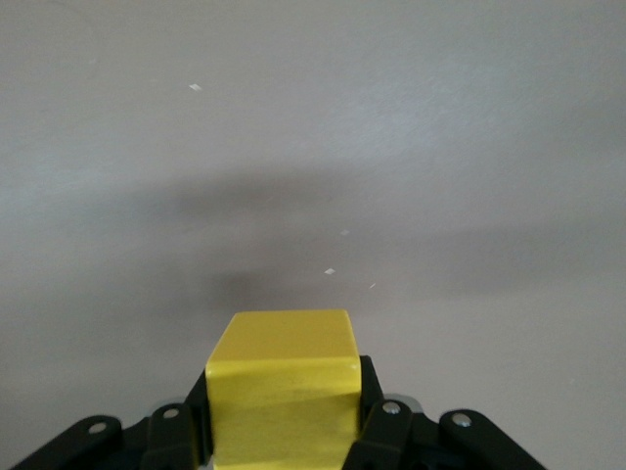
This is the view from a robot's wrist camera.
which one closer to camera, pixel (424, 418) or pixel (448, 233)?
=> Pixel (424, 418), by the look of it.
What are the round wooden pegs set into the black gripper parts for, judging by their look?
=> They look like metal fasteners, not wooden pegs.
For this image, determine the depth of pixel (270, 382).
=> That's 120mm.
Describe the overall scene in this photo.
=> A yellow block-shaped object sits at the bottom of the view, between black jointed gripper parts with round metal fasteners. Behind it is a plain grey surface with soft shadows, faint reflections and a few small pale specks.
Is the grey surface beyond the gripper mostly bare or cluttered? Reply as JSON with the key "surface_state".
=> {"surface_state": "mostly bare"}
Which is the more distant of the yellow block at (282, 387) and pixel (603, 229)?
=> It's pixel (603, 229).
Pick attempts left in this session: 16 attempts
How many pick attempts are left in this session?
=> There are 16 attempts left in this session.
